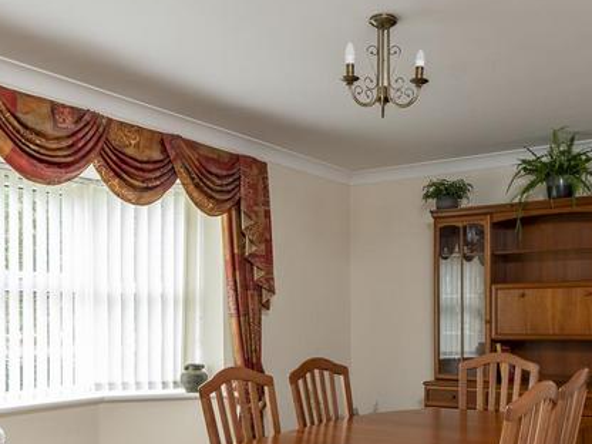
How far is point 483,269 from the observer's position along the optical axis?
4.98 meters

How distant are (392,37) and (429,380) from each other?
122 inches

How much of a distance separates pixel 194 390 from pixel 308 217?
1.69m

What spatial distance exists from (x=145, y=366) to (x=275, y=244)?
127cm

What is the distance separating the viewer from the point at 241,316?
4.77m

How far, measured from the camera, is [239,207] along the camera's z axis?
4908mm

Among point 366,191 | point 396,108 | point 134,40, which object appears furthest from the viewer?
point 366,191

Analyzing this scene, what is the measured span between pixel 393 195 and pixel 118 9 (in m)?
3.27

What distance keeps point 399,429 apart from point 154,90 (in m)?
2.31

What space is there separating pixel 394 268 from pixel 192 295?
1.76 metres

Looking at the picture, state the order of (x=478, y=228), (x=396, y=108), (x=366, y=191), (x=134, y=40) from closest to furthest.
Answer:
1. (x=134, y=40)
2. (x=396, y=108)
3. (x=478, y=228)
4. (x=366, y=191)

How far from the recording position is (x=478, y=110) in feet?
13.8

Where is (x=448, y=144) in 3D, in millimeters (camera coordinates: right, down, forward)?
(1116, -550, 5050)

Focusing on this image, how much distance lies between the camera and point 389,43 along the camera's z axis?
127 inches

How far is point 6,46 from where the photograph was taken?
11.6 ft

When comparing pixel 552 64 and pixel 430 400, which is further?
pixel 430 400

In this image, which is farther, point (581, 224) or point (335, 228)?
point (335, 228)

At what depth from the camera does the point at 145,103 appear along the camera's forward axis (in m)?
4.35

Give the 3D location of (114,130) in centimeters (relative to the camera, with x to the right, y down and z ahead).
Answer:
(-100, -50, 419)

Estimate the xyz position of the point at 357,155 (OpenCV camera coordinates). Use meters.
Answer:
(0.49, -0.50, 5.46)

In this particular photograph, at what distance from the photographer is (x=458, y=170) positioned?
5524 mm

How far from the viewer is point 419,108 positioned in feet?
13.9
